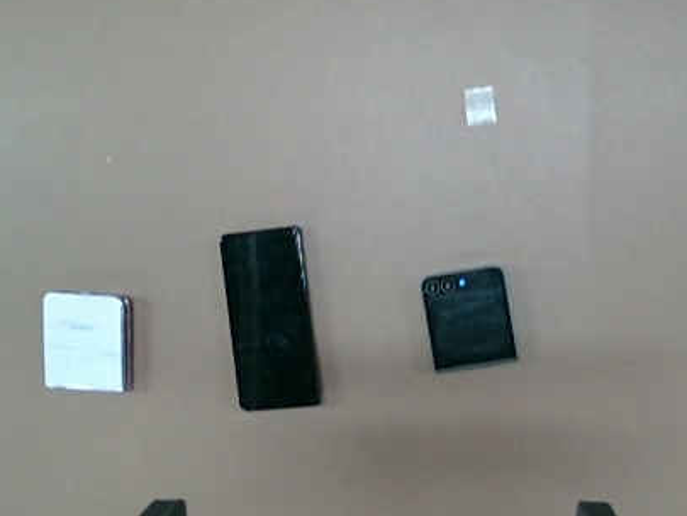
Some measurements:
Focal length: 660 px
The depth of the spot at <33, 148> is 61.4 cm.
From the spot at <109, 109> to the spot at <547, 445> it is 47.9 cm.
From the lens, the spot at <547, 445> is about 55.4 cm away.
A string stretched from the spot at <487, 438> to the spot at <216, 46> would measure 40.8 cm.
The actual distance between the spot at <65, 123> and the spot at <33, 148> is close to 3.8 cm.
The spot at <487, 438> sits 56.3 cm from the camera.
